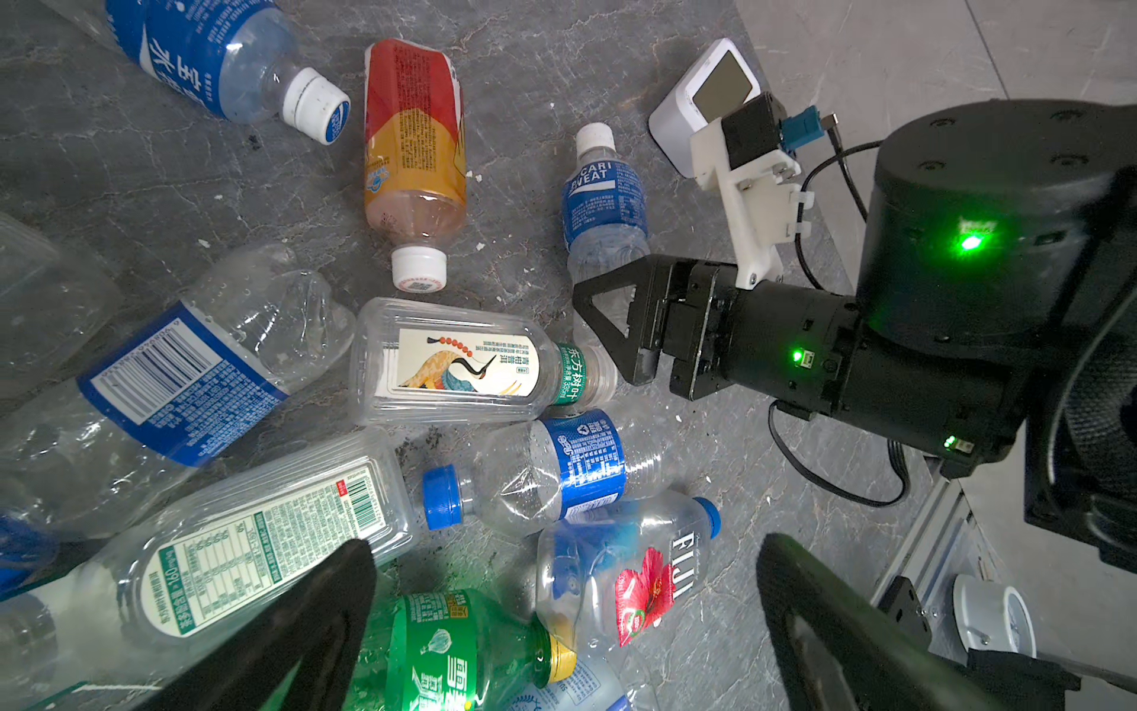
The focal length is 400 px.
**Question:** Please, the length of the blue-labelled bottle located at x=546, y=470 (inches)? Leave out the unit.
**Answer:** 5.7

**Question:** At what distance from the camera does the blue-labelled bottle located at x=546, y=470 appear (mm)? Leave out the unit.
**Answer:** 221

